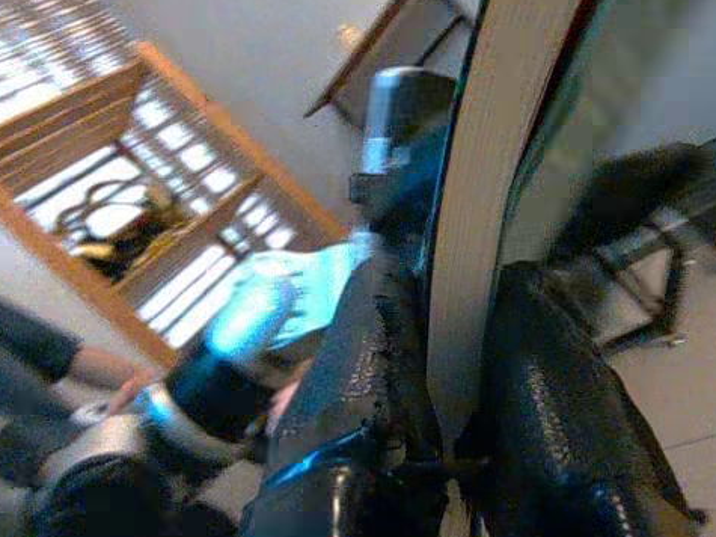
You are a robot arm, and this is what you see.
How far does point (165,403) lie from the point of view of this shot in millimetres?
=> Along the camera's viewing axis, point (165,403) is 344 mm out.
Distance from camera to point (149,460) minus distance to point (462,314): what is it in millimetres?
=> Along the optical axis, point (149,460) is offset behind point (462,314) by 270 mm.
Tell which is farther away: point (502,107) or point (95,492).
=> Of point (502,107) and point (95,492), the one sitting further away is point (95,492).
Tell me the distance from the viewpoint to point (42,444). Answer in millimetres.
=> In camera coordinates, point (42,444) has a depth of 352 mm.
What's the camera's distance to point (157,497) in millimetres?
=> The camera's distance to point (157,497) comes out to 340 mm.
